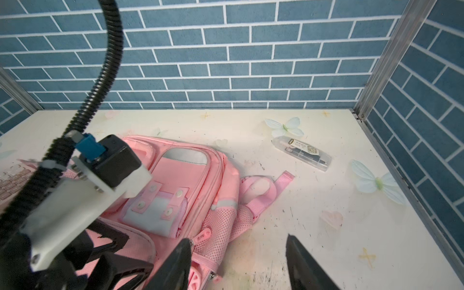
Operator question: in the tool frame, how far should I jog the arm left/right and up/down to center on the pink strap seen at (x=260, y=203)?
2.0 inches right, 5.8 inches down.

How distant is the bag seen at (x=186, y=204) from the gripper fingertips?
approx 7.8 inches

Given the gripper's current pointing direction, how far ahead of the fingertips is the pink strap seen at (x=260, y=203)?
7.3 inches.

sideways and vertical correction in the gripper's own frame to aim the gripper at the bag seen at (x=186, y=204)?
3.1 inches left, 4.3 inches down.

